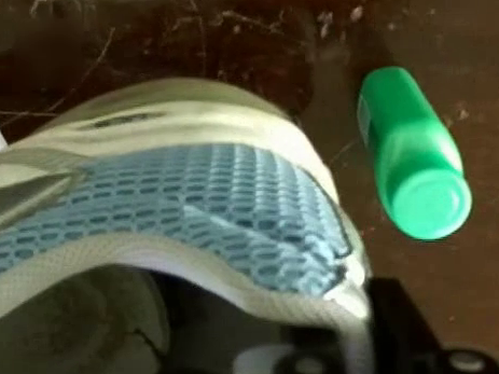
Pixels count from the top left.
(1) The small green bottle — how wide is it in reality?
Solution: 2.6 centimeters wide.
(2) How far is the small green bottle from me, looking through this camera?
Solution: 23.8 centimeters from the camera.
